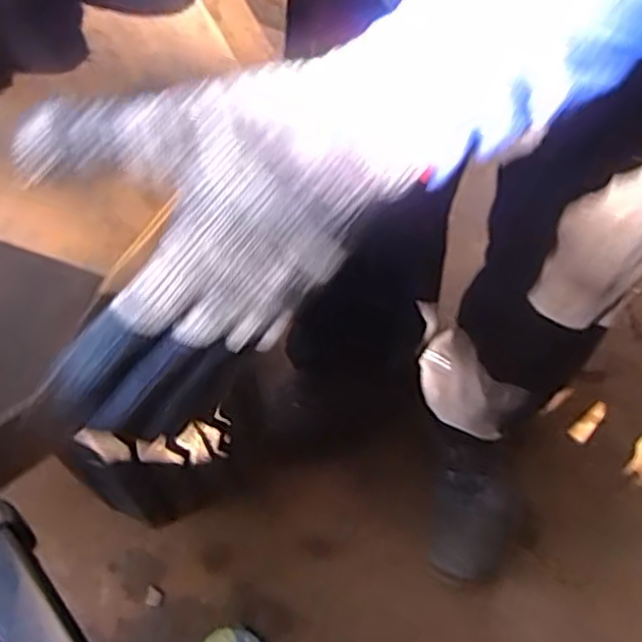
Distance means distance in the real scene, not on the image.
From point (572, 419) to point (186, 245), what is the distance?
0.852 meters

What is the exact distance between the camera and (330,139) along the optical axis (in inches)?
11.19

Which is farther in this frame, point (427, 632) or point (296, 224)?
point (427, 632)

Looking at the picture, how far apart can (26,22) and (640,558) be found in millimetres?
908

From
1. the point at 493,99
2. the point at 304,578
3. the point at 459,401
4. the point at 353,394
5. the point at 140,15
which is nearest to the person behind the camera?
the point at 493,99

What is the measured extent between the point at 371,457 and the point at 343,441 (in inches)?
1.77

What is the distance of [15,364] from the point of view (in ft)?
0.946

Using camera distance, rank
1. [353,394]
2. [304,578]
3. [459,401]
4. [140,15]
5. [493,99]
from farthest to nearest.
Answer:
[353,394]
[304,578]
[459,401]
[140,15]
[493,99]

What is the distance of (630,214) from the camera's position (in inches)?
19.40

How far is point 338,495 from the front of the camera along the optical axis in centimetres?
95.7

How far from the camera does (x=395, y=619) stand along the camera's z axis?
86.8 cm

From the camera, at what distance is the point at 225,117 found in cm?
27.8

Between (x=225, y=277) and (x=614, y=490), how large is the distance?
835 millimetres

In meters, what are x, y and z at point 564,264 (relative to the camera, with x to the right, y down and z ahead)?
(0.182, -0.043, 0.547)

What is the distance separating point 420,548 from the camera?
0.910 meters

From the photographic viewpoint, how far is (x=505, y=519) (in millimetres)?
917

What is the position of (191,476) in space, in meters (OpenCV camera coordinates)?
(-0.110, 0.133, 0.615)

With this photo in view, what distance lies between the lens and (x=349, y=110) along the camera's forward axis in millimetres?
287

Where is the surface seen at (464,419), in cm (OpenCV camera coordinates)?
(16.2, 11.1, 81.6)

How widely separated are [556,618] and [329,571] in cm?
27.9

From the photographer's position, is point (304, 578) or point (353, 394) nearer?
point (304, 578)

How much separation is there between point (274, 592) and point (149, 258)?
2.319 feet
